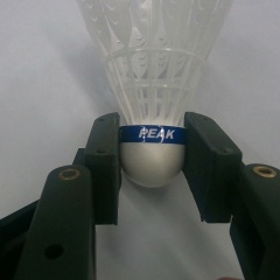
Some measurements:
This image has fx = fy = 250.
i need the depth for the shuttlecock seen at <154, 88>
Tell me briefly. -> 9.4 centimetres, roughly.
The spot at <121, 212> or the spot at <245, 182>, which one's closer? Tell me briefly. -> The spot at <245, 182> is closest.
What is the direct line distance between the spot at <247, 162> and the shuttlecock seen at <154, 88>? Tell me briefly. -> approx 5.8 centimetres
